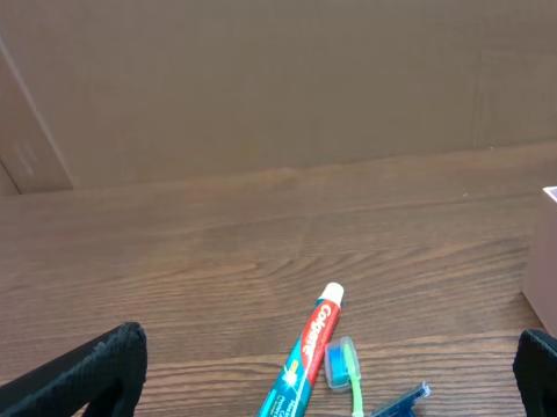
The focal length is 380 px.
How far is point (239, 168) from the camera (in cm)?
61.1
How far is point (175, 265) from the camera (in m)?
0.41
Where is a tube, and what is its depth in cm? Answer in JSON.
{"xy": [293, 388], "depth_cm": 25.3}
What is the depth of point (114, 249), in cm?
45.2
